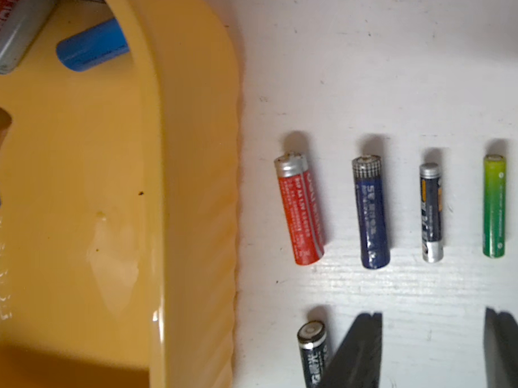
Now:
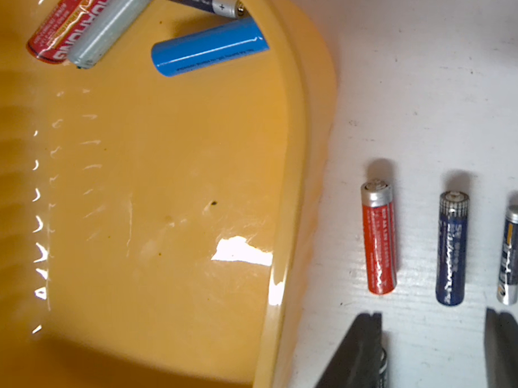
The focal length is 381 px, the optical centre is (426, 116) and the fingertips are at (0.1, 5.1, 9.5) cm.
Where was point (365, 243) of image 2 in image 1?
[285, 216]
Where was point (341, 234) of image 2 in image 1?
[267, 212]
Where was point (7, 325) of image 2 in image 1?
out of view
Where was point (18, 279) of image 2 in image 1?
out of view
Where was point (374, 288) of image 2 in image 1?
[299, 260]
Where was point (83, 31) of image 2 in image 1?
out of view
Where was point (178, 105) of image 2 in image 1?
[91, 101]
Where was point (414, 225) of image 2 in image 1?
[335, 195]
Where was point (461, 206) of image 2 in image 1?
[370, 167]
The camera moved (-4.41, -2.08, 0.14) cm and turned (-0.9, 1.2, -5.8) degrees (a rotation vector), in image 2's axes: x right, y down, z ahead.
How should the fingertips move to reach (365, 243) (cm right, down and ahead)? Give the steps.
Same point in image 1: (285, 216)
Lens distortion: small
Corrected for the turn = (285, 216) rotated by (0.9, -1.2, 5.8) degrees = (267, 195)
Shift in x = 267 - 365 = -98 px
Pixels from centre = 267 - 426 = -159 px
Depth = (focal length × move right - pixels from centre × move ahead) / shift = (381 × (-4.41) - (-159) × 0.14) / (-98) = (-1680.21 - (-22.26)) / (-98) = -1657.95 / (-98) = 16.9 cm
Right of the camera ≈ -2.7 cm
Down from the camera ≈ 5.3 cm
From the fingertips = (right, down, depth) - fingertips = (-2.7, 5.3, 16.9) - (0.1, 5.1, 9.5) = (-2.8, 0.2, 7.4) cm
Would the fingertips close on that exact spot? no
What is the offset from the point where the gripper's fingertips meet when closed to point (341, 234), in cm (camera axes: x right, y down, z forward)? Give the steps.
Same point in image 1: (267, 212)
Lens distortion: small
Corrected for the turn = (267, 212) rotated by (0.9, -1.2, 5.8) degrees = (249, 189)
Shift in x = 249 - 341 = -92 px
Pixels from centre = 249 - 426 = -177 px
Depth = (focal length × move right - pixels from centre × move ahead) / shift = (381 × (-4.41) - (-177) × 0.14) / (-92) = (-1680.21 - (-24.78)) / (-92) = -1655.43 / (-92) = 18.0 cm
Right of the camera ≈ -4.0 cm
Down from the camera ≈ 5.2 cm
From the fingertips = (right, down, depth) - fingertips = (-4.0, 5.2, 18.0) - (0.1, 5.1, 9.5) = (-4.1, 0.1, 8.5) cm
Would the fingertips close on that exact spot? no
